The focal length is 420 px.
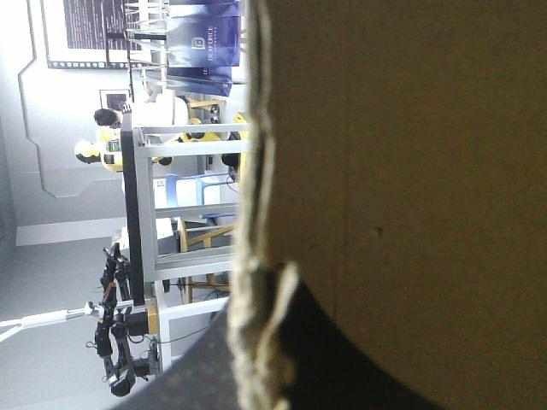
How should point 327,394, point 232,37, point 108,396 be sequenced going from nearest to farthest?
point 327,394
point 232,37
point 108,396

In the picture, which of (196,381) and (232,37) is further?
(232,37)

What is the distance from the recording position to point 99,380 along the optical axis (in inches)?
112.05

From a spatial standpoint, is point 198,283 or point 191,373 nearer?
point 191,373

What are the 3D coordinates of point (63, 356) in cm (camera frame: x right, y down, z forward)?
(-147.7, 123.9, 305.9)

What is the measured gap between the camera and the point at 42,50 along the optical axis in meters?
3.824

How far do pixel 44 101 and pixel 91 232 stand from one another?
1.432 meters

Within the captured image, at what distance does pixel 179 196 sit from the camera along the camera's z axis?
3.613 m

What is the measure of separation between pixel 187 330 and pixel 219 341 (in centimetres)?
209.6

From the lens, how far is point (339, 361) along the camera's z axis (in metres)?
0.071

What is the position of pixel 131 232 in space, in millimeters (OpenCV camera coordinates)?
(-544, 192, 1661)

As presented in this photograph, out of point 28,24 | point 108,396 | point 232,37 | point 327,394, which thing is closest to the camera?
point 327,394

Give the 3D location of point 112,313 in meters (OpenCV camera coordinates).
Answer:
(-0.647, 0.535, 1.748)

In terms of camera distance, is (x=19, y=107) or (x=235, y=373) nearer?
(x=235, y=373)

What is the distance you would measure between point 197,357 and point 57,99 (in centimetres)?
444.9

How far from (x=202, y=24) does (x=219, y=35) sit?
90 millimetres

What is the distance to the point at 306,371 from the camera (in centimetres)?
6.8

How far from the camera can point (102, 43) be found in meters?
3.797

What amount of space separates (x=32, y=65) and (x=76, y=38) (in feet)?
1.645

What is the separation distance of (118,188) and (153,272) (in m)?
2.966

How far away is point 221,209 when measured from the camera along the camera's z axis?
10.375 ft

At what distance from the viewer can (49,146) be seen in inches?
162.88

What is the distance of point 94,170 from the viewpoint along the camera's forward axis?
14.268ft
